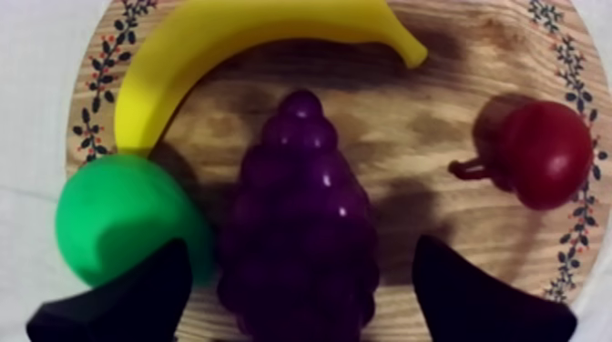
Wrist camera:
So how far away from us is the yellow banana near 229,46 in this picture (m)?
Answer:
approx. 0.137 m
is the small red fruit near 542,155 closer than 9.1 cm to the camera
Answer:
no
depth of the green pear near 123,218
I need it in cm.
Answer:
approx. 12.5 cm
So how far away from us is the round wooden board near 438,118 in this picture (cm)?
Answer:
approx. 15.6 cm
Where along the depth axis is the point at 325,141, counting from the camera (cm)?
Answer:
approx. 13.1 cm
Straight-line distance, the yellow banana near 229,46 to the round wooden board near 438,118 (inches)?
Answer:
approx. 3.9 in
